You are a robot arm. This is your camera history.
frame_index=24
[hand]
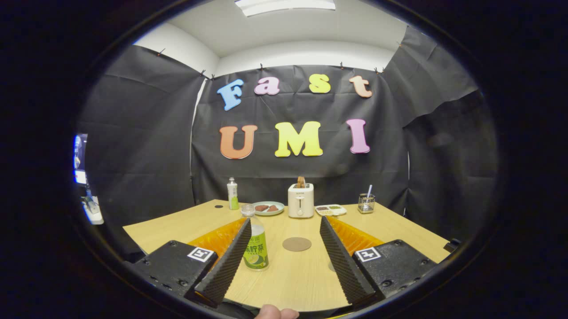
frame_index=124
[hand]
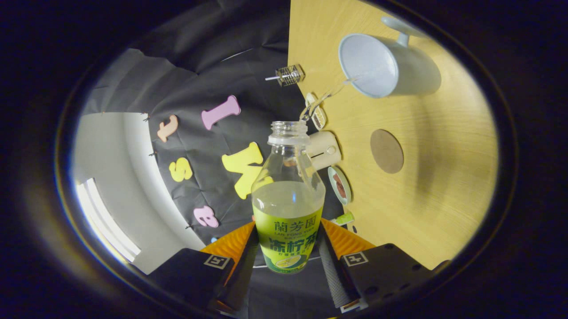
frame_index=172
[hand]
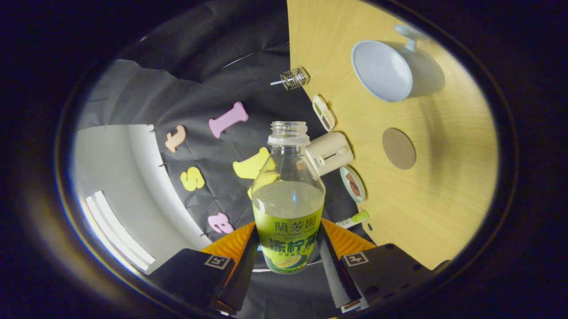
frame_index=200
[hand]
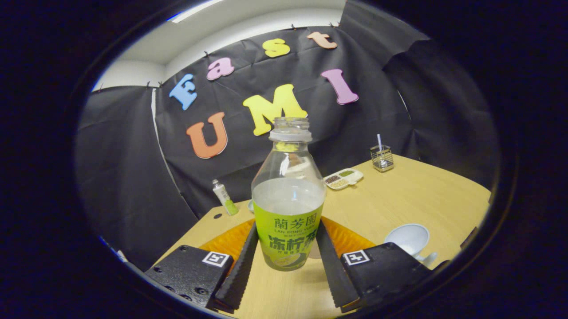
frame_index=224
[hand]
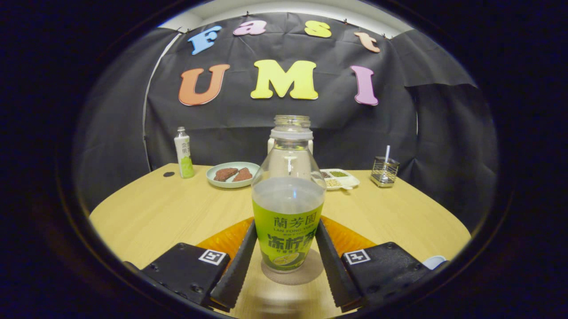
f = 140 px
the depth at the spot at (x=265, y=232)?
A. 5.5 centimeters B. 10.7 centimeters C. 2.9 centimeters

B

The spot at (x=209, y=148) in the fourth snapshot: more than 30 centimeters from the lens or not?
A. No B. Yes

B

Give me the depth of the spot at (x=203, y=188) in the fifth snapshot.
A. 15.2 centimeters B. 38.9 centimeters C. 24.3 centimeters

B

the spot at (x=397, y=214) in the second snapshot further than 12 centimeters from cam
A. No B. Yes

B

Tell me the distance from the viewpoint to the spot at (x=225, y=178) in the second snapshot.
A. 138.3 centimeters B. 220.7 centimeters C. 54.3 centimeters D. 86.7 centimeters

D

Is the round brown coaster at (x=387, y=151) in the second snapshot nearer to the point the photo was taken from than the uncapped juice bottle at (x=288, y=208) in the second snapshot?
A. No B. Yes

A

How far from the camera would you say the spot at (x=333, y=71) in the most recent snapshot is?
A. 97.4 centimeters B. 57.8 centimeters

B

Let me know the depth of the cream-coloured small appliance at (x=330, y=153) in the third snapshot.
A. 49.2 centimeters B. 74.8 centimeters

A

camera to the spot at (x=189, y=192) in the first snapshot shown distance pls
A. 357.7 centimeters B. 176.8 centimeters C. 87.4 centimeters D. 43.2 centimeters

C

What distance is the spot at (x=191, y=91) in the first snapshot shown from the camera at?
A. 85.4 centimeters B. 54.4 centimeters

A

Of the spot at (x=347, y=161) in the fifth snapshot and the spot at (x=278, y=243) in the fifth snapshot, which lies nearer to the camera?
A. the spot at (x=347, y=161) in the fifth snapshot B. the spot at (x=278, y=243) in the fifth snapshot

B

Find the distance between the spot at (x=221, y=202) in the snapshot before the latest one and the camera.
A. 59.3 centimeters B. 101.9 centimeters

A

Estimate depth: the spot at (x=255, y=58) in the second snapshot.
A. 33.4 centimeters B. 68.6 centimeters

B

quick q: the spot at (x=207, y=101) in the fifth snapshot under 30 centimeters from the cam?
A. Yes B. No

B

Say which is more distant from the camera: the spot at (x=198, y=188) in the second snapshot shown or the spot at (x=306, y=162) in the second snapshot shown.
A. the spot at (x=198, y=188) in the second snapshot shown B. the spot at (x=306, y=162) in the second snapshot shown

A

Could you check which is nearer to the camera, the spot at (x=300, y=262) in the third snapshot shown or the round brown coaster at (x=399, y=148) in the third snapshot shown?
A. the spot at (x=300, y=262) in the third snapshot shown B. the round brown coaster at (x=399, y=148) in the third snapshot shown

A

